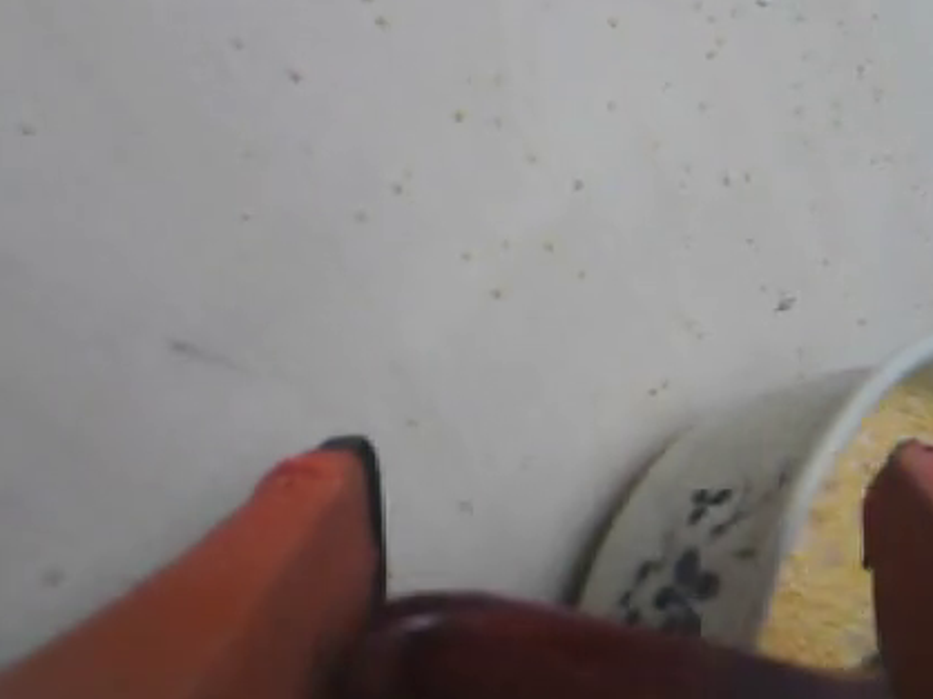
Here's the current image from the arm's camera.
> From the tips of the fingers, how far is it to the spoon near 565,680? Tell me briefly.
About 2.1 cm.
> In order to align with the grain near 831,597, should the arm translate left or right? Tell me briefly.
Going by the photo, right.
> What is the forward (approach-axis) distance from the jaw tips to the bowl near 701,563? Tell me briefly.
Approx. 2.7 cm.
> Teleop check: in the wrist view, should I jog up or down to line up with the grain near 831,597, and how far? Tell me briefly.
Target offset 4.3 cm down.
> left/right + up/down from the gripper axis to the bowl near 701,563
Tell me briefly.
You'd move 0.9 cm right and 2.7 cm down.
